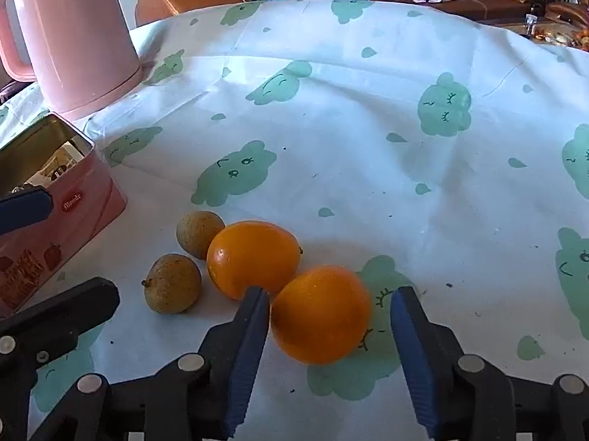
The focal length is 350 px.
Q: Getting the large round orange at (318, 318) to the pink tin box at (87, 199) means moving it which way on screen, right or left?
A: Left
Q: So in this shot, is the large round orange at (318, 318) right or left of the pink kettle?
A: Right
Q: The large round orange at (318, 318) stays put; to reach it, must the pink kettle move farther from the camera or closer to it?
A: Closer
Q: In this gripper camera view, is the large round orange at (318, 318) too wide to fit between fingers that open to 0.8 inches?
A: Yes
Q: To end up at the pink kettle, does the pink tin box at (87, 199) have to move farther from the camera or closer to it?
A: Farther
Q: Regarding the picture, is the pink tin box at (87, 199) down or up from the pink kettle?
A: Down
